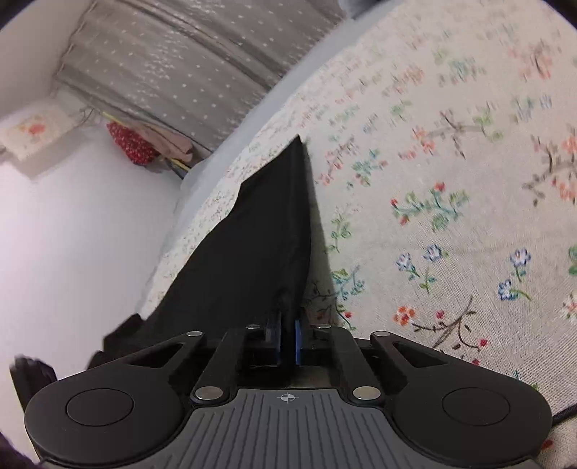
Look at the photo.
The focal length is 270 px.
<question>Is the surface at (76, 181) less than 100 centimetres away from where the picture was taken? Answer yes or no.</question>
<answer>No.</answer>
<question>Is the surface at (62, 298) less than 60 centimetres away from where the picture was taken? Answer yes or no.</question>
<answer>No.</answer>
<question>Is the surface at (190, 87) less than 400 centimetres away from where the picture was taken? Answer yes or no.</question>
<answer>Yes.</answer>
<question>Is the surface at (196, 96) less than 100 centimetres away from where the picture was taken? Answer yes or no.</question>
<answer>No.</answer>
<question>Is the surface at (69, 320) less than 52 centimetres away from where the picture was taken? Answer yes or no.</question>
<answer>No.</answer>
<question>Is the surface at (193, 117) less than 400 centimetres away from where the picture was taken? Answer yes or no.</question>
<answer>Yes.</answer>
